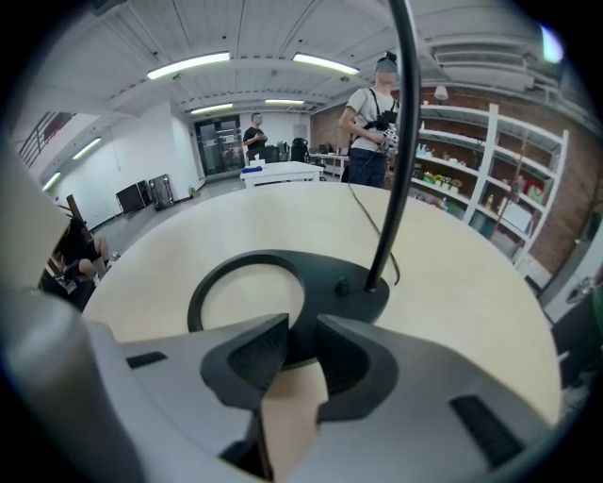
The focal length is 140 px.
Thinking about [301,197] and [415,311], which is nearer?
[415,311]

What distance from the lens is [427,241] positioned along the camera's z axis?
0.774ft

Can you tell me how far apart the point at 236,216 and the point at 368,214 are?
0.332 m

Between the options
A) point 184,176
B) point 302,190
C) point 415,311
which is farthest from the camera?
point 184,176

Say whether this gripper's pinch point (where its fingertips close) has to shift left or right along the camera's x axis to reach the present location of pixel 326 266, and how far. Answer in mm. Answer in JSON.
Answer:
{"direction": "right", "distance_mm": 34}

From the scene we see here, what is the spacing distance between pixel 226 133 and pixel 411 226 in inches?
273.67

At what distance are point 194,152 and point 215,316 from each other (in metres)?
6.717

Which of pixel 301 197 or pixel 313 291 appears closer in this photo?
pixel 313 291

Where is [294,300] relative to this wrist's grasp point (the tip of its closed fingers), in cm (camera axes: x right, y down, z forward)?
(-0.3, 0.6, 3.7)

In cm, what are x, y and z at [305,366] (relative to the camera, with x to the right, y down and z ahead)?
(0.2, 9.8, 9.4)

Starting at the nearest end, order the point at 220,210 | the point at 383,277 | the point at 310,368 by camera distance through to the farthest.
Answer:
the point at 310,368 → the point at 383,277 → the point at 220,210

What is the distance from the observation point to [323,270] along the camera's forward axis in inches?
6.32

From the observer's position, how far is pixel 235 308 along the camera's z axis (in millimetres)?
135

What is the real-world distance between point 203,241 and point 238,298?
0.178 m

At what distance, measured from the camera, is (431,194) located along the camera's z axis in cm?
205.0

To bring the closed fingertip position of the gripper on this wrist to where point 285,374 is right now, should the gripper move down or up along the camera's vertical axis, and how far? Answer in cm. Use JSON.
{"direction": "down", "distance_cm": 4.9}

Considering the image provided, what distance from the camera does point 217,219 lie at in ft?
1.076

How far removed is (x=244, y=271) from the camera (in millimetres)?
178

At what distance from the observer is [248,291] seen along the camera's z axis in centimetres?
15.2

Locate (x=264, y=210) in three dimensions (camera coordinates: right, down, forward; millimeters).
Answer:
(-102, -89, 357)

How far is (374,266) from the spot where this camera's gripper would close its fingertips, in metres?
0.078

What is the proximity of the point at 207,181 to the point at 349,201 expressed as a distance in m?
6.642

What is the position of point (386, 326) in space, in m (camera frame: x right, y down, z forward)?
(0.083, 0.082, 0.118)

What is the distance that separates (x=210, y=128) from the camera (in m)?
4.109

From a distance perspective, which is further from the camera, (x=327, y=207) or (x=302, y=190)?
(x=302, y=190)

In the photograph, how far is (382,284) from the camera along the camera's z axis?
0.461 feet

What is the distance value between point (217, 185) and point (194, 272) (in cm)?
556.0
